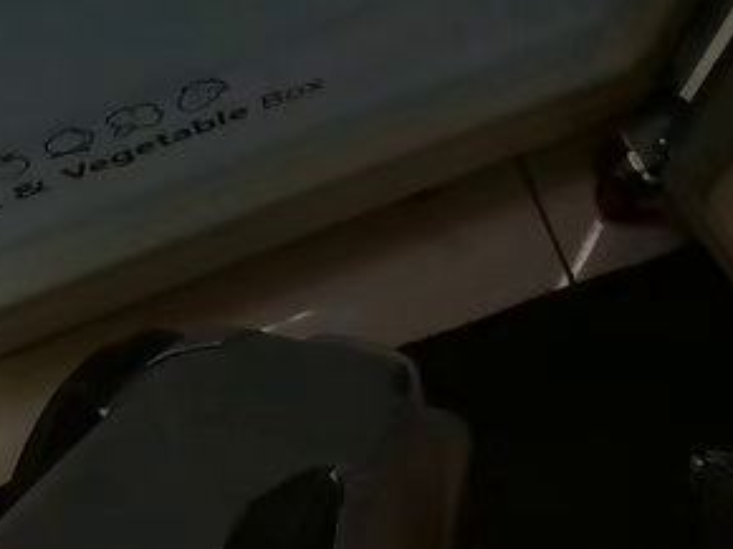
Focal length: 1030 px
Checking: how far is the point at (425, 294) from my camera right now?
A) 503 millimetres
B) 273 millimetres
A

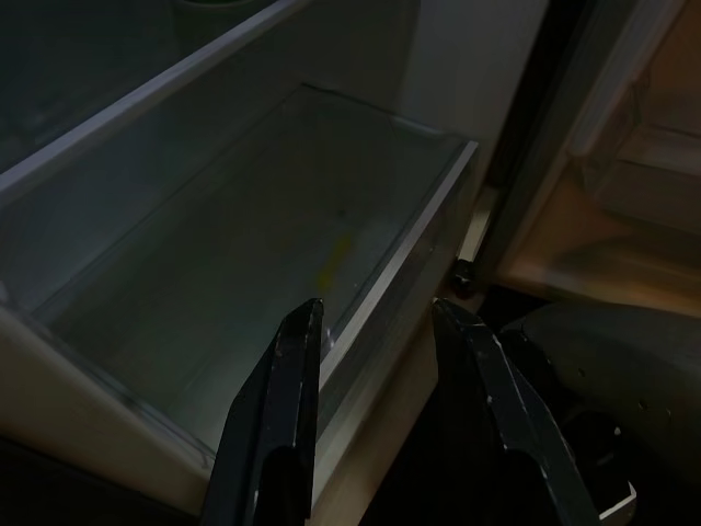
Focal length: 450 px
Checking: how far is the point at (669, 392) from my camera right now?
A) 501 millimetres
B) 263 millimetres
B

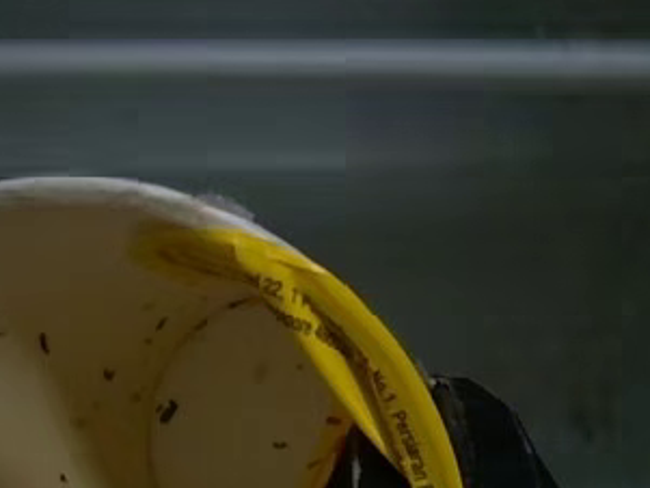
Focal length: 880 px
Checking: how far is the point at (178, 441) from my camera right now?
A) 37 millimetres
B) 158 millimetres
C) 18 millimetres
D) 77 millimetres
B

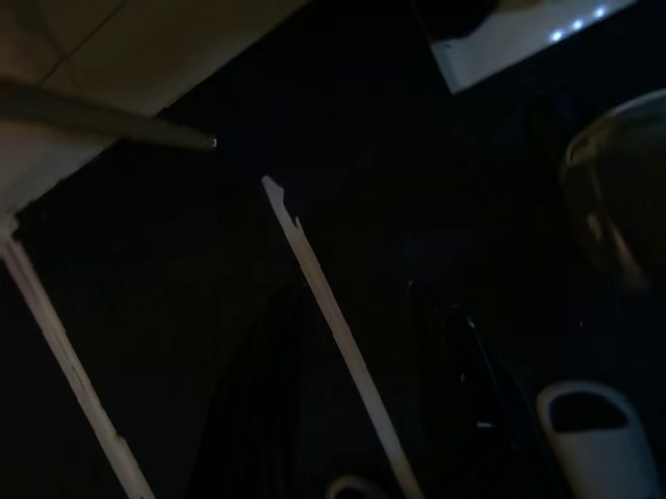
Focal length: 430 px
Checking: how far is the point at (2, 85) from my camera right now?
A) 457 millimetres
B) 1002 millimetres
A

